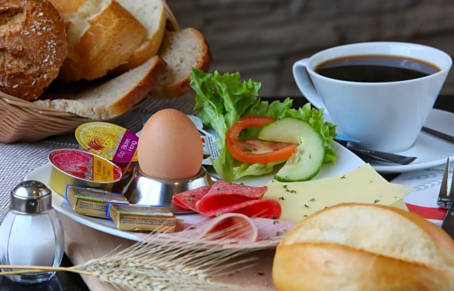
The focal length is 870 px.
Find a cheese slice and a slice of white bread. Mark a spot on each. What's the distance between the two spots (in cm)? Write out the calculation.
Cheese slice: pixel (335, 192), depth ≈ 57.6 cm
Slice of white bread: pixel (105, 92), depth ≈ 76.9 cm
Gap in the image plane ≈ 19.6 cm
Depth gap = 76.9 - 57.6 = 19.3 cm
Straight-line distance = √(gap in the image plane² + depth gap²) = √(19.6² + 19.3²) = 27.5 cm
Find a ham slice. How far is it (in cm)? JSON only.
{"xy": [228, 232], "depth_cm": 52.3}
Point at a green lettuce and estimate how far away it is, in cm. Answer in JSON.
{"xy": [244, 103], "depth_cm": 72.7}
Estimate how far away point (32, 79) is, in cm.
71.1
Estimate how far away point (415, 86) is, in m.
0.660
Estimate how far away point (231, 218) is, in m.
0.538
